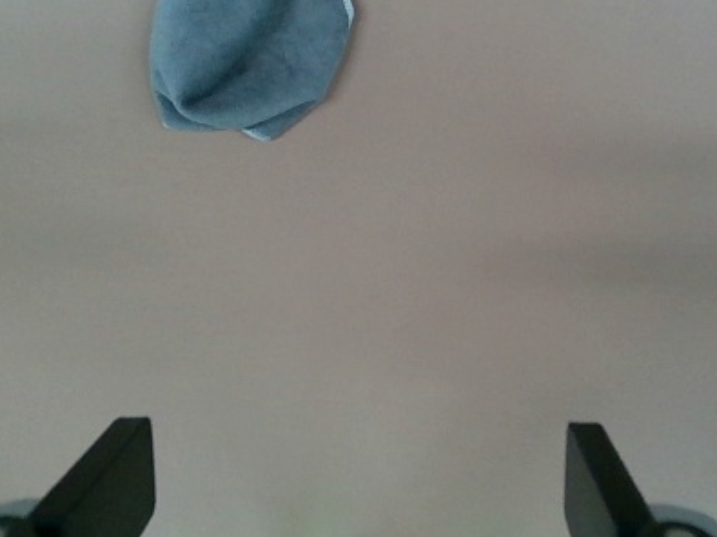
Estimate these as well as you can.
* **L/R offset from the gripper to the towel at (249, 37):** Left by 4 in.
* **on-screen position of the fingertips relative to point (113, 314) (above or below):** Below.
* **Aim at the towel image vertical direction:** Up.
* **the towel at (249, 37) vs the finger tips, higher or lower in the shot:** Higher.
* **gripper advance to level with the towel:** 15 in.
